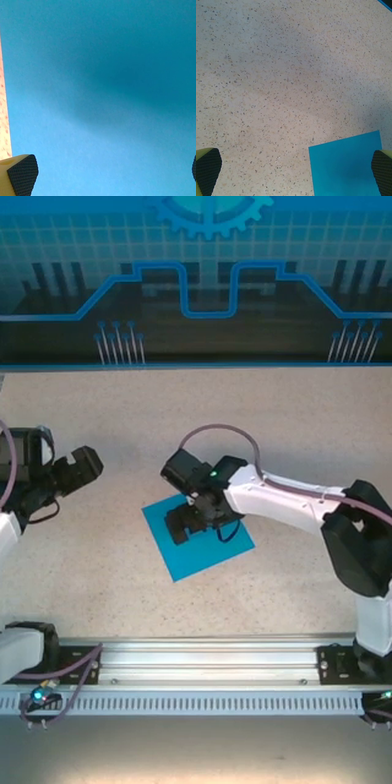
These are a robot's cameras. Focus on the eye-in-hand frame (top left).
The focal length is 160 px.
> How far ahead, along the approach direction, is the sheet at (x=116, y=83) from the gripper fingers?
60 mm
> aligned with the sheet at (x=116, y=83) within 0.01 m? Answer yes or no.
no
